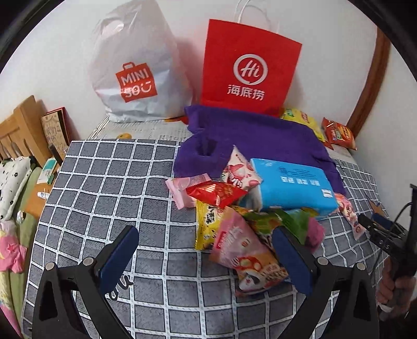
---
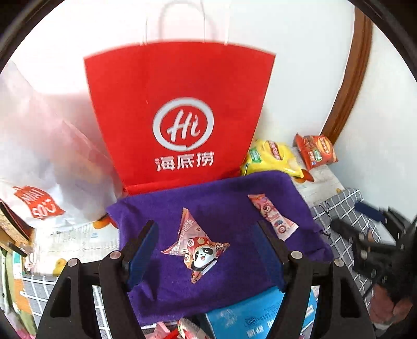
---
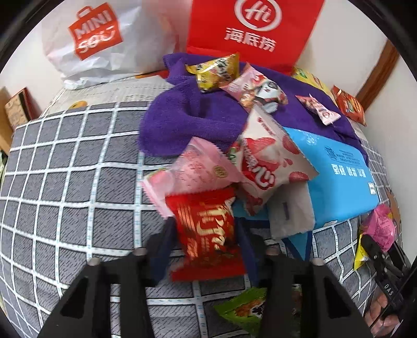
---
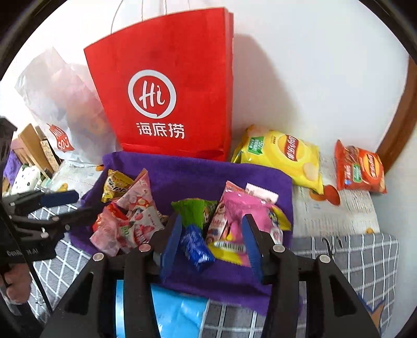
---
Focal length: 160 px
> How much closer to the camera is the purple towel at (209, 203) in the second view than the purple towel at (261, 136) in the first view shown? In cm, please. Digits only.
7.4
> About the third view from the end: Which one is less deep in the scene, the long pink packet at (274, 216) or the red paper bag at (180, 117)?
red paper bag
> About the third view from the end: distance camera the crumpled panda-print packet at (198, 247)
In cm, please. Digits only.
20.4
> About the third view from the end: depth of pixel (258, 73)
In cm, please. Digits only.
16.4
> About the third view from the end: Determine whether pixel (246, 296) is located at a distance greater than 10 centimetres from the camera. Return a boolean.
true
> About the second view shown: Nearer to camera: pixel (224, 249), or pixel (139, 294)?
pixel (139, 294)
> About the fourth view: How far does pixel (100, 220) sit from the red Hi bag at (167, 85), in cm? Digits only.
22.5
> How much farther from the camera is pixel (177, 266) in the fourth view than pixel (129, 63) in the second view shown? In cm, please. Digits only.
7.3
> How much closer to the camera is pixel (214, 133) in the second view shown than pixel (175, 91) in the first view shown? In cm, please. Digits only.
10.4
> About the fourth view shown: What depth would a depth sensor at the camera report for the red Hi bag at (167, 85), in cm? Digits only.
19.0
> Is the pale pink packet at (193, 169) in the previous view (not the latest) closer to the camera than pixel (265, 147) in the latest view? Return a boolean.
true
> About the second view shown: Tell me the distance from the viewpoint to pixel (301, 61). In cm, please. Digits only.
26.6
